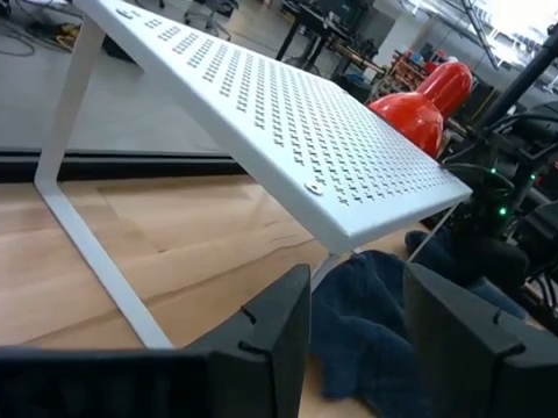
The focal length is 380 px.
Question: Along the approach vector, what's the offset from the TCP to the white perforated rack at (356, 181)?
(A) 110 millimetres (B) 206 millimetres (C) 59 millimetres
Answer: (A)

